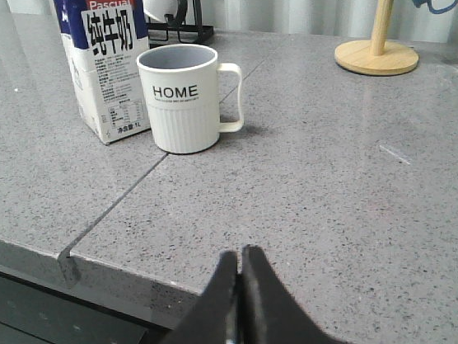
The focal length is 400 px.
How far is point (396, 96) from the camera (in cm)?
54.1
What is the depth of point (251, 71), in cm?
63.8
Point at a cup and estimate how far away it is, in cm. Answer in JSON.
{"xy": [179, 73], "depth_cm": 38.5}
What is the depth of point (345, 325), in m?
0.262
